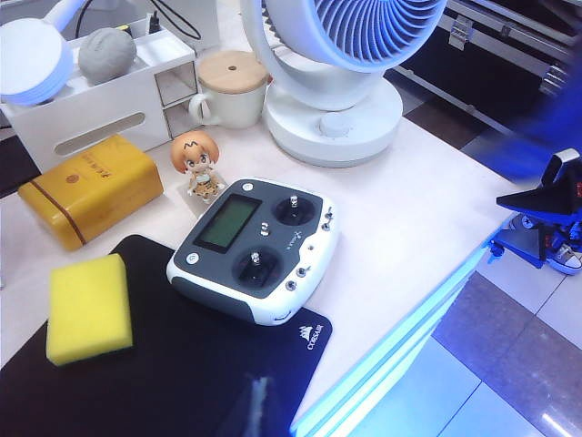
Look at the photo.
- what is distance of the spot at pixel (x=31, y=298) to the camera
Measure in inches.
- 17.7 in
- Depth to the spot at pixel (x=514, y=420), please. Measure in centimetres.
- 111.6 cm
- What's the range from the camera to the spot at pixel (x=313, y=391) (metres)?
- 0.401 m
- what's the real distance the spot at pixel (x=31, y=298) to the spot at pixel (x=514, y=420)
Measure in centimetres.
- 118.6 cm
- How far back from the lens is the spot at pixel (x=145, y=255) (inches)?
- 19.2 in
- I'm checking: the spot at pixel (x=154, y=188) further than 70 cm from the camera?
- nope
